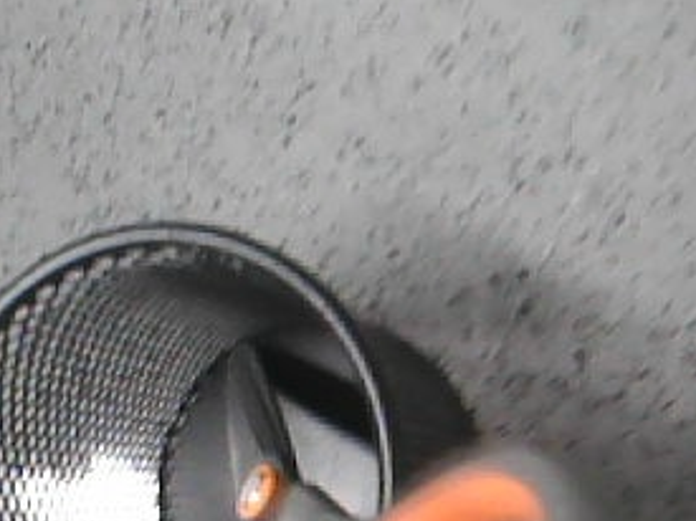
The camera is separated from pixel column 39, row 213 by 33.3 cm.
Measured from the camera, pixel column 616, row 433 is 28.1 cm away.
Pixel column 583, row 266 sits 29.0 cm from the camera.
Pixel column 102, row 484 appears at a camera distance of 27.8 cm.
Along the camera's viewing axis, pixel column 439, row 514 is 15.6 cm out.
Pixel column 398, row 59 sits 31.3 cm from the camera.
